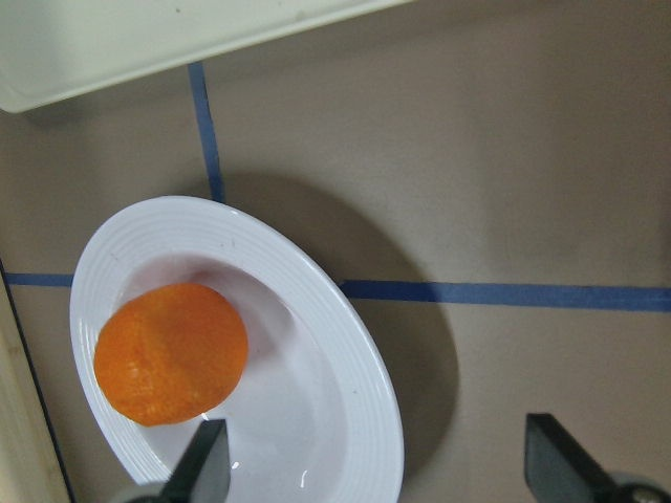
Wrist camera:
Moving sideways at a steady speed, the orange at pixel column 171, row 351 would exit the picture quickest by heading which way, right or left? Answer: Left
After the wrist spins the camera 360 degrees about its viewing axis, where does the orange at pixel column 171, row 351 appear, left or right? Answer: Left
